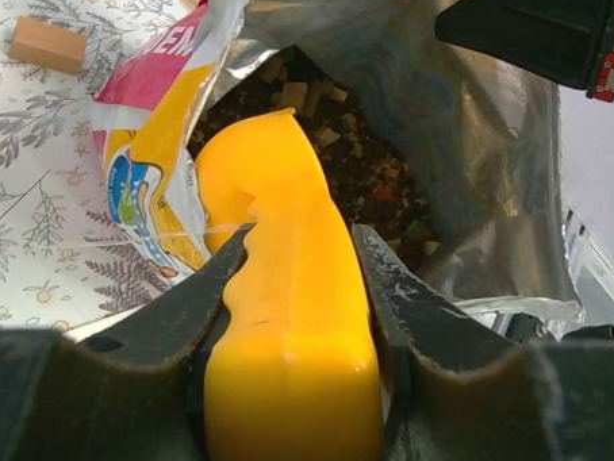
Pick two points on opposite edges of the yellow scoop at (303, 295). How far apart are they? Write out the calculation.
True size ≈ 2.3 cm
Endpoints: (221, 296), (366, 295)
Apparent size = sqrt((366 - 221)^2 + (296 - 295)^2) = 145 px
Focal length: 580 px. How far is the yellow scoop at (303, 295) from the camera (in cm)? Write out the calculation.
Depth = focal length * true size / apparent size = 580 * 2.3 / 145 = 9.2 cm
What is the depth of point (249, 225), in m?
0.140
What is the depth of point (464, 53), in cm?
29.7
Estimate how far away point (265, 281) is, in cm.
9.9
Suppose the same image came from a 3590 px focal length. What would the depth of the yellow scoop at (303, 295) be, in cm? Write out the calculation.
Depth = focal length * true size / apparent size = 3590 * 2.3 / 145 = 56.9 cm
